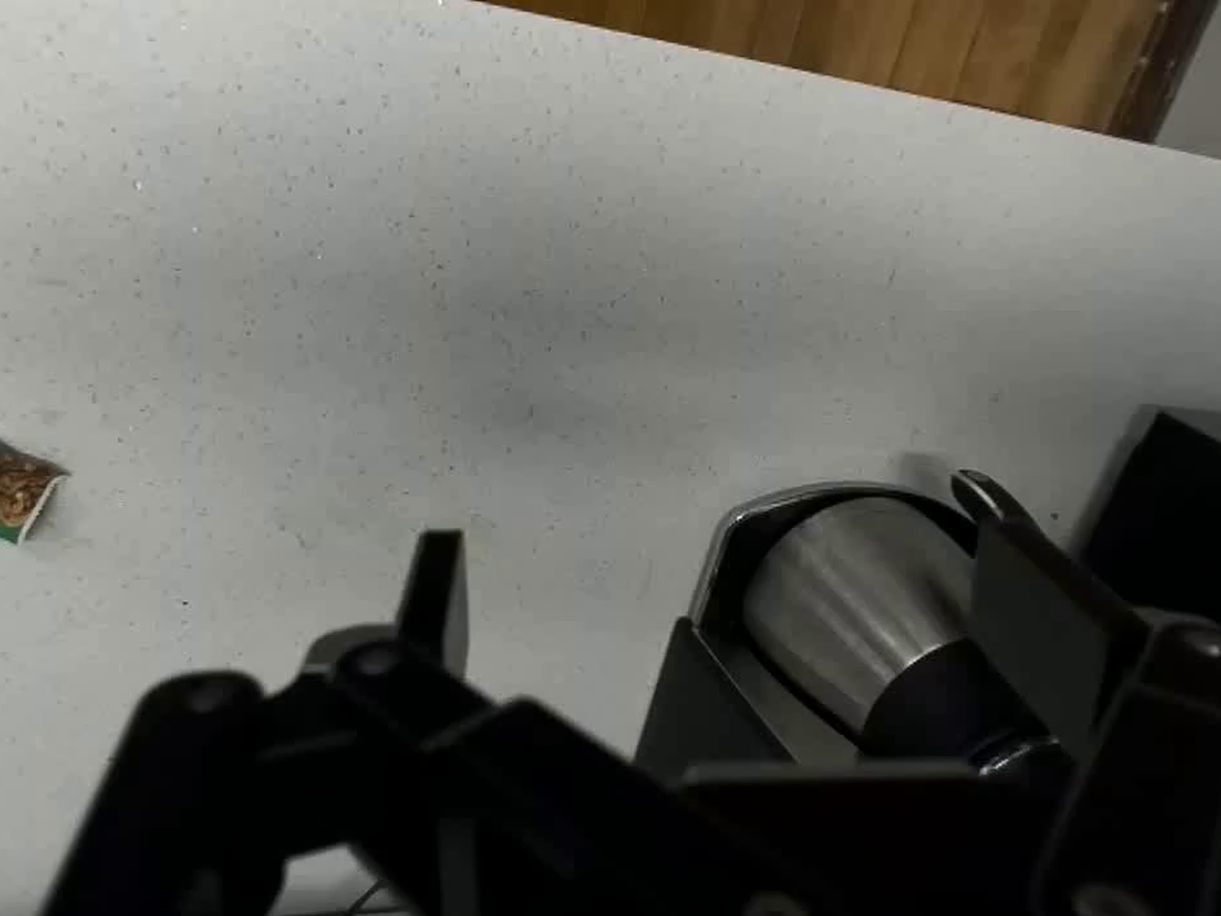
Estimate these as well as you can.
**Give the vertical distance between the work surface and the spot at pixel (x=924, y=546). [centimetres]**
6.8 cm

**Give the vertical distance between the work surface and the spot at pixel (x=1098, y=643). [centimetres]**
41.3 cm

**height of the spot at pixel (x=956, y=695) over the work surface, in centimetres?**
16.9 cm

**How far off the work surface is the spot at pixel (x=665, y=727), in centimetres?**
3.0 cm

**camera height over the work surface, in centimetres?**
48.8 cm

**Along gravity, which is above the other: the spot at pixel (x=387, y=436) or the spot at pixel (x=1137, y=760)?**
the spot at pixel (x=1137, y=760)

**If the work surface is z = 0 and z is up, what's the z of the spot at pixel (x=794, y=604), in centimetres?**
5.9 cm

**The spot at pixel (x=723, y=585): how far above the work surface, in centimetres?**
1.6 cm

